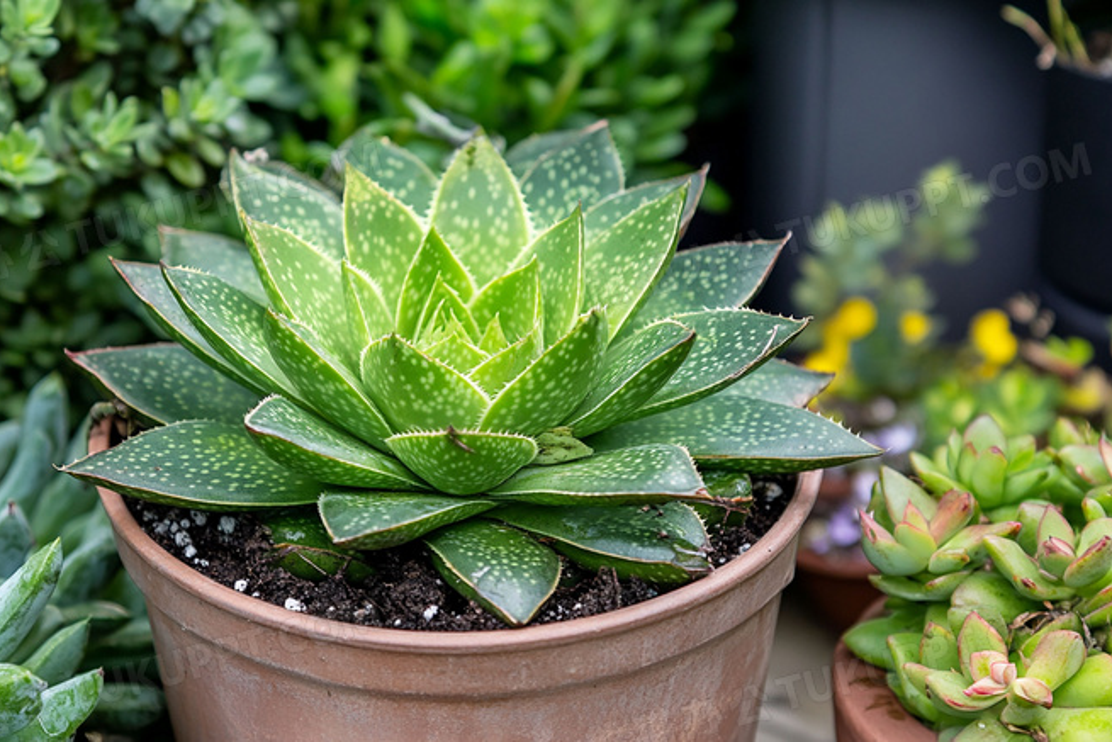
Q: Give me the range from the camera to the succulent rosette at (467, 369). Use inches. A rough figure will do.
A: Close to 18 inches.
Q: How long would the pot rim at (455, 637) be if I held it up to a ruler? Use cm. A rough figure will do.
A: Estimated 15 centimetres.
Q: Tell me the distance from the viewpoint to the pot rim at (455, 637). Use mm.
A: Somewhere near 413 millimetres.
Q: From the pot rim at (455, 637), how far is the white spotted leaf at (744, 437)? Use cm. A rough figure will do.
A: roughly 9 centimetres
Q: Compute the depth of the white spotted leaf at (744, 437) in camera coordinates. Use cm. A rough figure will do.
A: I'd say 45 centimetres.
